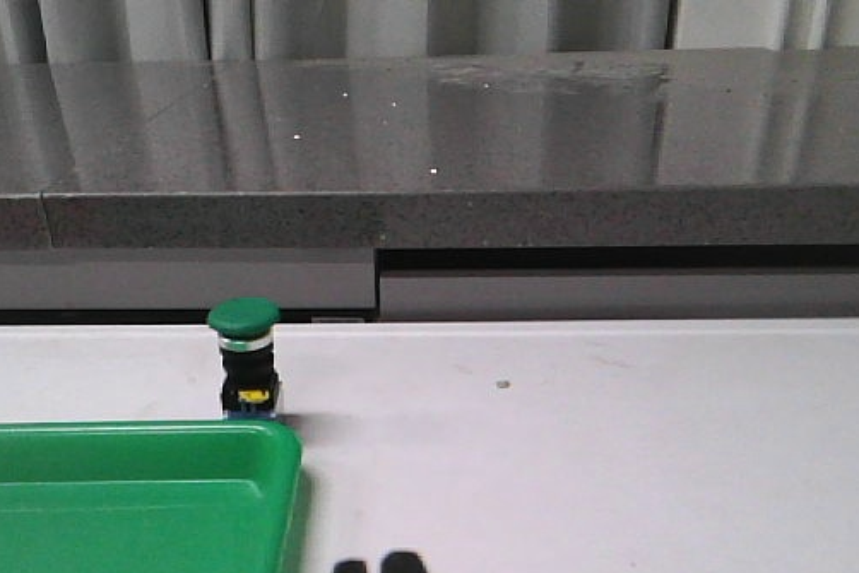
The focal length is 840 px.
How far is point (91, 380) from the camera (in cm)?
54.5
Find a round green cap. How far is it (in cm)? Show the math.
Position in the image: (245, 317)
Opposite edges: (207, 318), (278, 318)
Apparent size = 278 − 207 = 71 px
Actual size ≈ 3.7 cm
Distance = focal length × actual size / apparent size = 840 × 3.7 / 71 = 43.8 cm
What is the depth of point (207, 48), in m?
1.122
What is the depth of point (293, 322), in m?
0.622
